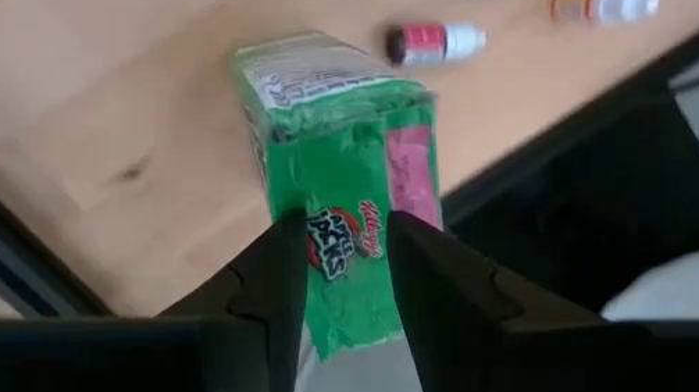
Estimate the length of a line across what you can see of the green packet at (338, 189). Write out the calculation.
Physical span ≈ 4.3 cm
Opposite edges: (269, 208), (437, 164)
Span in the image = sqrt((437 - 269)^2 + (208 - 164)^2) = 174 px
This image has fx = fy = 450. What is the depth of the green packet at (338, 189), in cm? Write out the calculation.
Depth = focal length * physical span / span in the image = 450 * 4.3 / 174 = 11.1 cm
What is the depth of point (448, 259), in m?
0.08
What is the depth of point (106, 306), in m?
0.23
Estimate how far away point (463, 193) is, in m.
0.27
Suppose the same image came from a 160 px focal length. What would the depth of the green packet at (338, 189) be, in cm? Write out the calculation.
Depth = focal length * physical span / span in the image = 160 * 4.3 / 174 = 4.0 cm
